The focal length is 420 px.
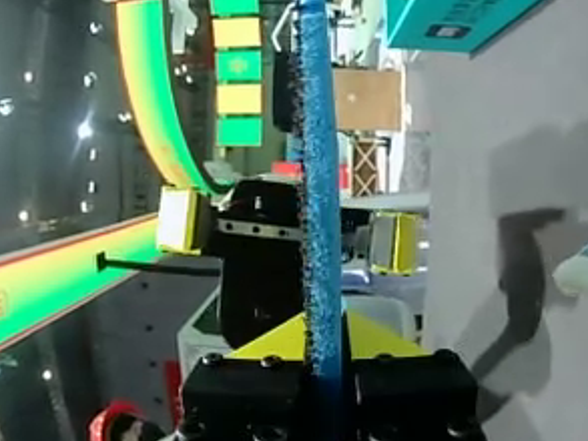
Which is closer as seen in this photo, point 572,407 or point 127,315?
point 572,407

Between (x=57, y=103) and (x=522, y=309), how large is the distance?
690.0 cm

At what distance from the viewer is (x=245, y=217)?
249 millimetres

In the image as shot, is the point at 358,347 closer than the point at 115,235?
Yes

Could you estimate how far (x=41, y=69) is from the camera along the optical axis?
5.281 m

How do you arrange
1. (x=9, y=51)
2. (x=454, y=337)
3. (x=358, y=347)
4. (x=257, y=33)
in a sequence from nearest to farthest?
1. (x=358, y=347)
2. (x=454, y=337)
3. (x=9, y=51)
4. (x=257, y=33)

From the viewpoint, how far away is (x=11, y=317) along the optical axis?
491.7 centimetres

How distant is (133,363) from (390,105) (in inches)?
254.79

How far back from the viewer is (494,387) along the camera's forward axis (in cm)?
51.4

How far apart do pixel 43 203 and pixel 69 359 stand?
8.849ft

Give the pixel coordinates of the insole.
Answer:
(310,99)

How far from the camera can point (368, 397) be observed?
0.080 m

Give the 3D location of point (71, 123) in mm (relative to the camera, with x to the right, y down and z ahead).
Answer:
(-3658, -1455, 6137)

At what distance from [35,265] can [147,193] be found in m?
3.302

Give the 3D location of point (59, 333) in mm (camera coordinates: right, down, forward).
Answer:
(-3886, 1990, 6144)

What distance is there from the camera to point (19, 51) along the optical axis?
15.702 ft

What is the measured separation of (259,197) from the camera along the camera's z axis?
0.273m

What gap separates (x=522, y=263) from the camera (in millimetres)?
453
